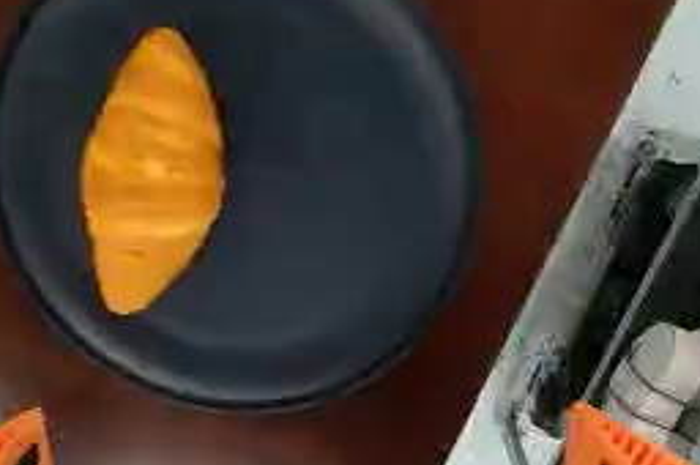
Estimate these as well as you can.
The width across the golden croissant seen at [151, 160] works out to 6.5 centimetres.
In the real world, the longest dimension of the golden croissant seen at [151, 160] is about 12.1 centimetres.
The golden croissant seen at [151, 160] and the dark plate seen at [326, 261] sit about 10.5 centimetres from each other.
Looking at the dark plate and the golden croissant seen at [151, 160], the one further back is the dark plate.
